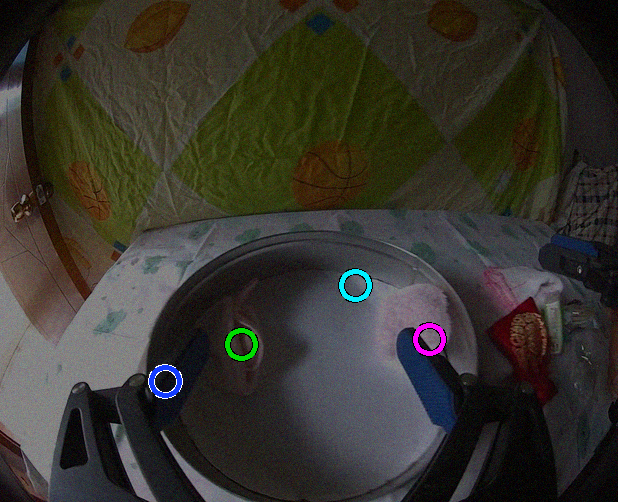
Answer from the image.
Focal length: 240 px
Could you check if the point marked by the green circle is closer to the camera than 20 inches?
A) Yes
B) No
A)
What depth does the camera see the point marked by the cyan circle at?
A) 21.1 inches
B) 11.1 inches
B)
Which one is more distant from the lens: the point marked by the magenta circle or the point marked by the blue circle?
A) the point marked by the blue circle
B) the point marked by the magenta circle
B)
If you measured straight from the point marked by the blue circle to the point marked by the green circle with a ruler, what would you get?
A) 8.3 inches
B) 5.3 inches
B)
